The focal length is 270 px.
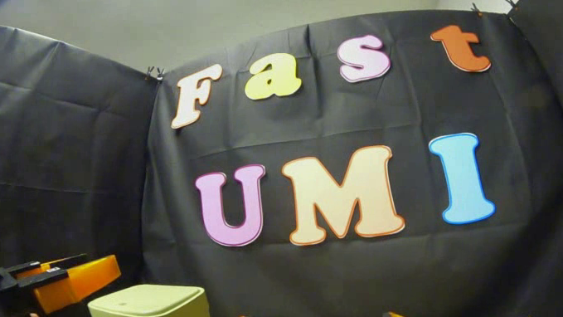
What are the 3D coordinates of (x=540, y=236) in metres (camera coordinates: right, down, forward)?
(0.771, 0.204, 0.509)

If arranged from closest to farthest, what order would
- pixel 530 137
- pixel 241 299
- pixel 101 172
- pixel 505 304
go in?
pixel 505 304 → pixel 530 137 → pixel 241 299 → pixel 101 172

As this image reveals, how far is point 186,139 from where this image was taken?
1.176 m

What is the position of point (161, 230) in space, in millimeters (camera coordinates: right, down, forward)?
(-529, 322, 1068)

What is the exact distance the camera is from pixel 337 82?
0.975 meters

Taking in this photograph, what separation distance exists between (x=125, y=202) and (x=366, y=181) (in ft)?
3.221

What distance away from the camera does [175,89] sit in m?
1.338

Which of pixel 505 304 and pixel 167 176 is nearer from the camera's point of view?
pixel 505 304

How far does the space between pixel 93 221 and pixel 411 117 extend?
1.223m

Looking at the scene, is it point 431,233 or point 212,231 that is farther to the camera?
point 212,231

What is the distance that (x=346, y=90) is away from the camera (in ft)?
3.104

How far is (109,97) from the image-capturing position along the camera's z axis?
1.062 meters

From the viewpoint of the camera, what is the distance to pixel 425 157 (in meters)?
0.748

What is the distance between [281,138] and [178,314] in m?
0.742

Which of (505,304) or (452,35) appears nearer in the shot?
(505,304)

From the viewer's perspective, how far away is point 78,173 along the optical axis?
2.871 feet

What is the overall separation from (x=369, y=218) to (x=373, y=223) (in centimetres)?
2.1

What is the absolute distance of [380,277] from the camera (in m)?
0.682

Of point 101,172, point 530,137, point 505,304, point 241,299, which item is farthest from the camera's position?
point 101,172

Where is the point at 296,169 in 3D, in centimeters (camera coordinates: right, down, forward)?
(5.0, 4.0, 91.1)

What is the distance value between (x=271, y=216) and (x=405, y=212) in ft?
1.415

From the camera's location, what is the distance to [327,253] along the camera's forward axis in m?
0.773

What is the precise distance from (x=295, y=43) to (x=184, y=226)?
98.6cm
